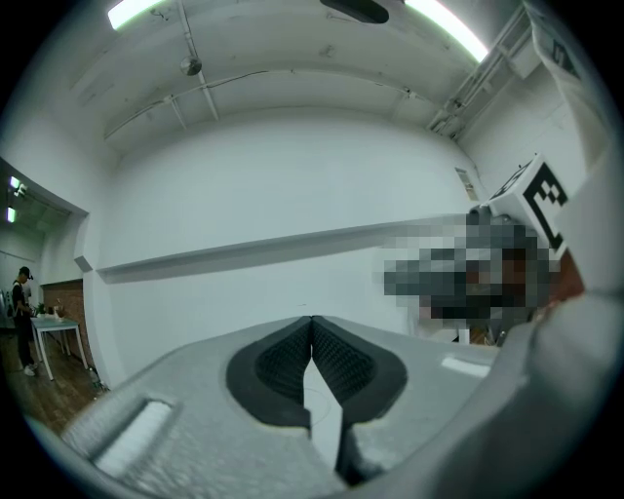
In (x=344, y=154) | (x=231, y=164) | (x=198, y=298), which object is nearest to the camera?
(x=198, y=298)

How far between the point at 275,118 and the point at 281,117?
0.216 ft

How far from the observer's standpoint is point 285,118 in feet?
4.247

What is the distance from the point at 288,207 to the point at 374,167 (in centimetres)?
92.2

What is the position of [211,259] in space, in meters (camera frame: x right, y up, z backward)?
(-0.823, -0.107, -1.070)

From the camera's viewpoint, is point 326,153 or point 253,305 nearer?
point 253,305

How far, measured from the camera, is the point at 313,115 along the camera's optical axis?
4.419 feet

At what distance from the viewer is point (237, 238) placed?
3.167 feet

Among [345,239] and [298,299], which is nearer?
[298,299]

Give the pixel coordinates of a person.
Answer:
[21, 306]

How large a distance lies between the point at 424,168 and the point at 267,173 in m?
1.723

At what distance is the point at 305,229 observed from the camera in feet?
3.351

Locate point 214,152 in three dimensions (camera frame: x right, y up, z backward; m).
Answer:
(-0.937, 0.910, -1.120)

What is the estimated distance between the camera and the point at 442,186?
1316 millimetres

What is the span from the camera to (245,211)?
3.338 feet

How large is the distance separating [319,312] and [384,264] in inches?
26.48

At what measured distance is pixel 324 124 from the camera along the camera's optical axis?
132.1 cm

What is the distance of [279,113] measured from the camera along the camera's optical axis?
4.302 feet
